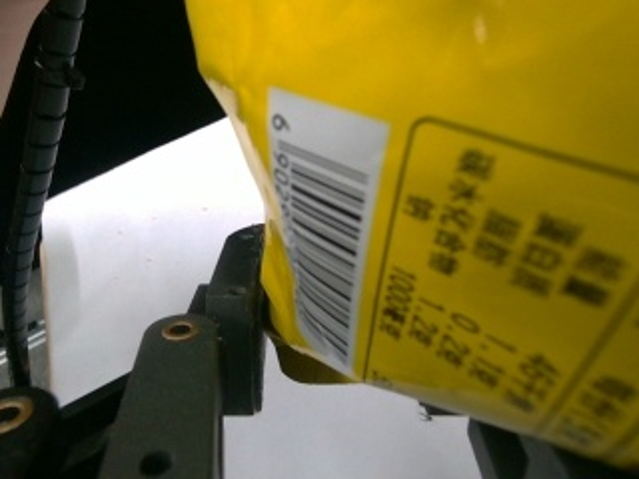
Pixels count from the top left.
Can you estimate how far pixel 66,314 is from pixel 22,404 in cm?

23.7cm.

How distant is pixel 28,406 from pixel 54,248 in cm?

29.5cm.

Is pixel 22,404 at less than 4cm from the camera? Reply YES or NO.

NO.

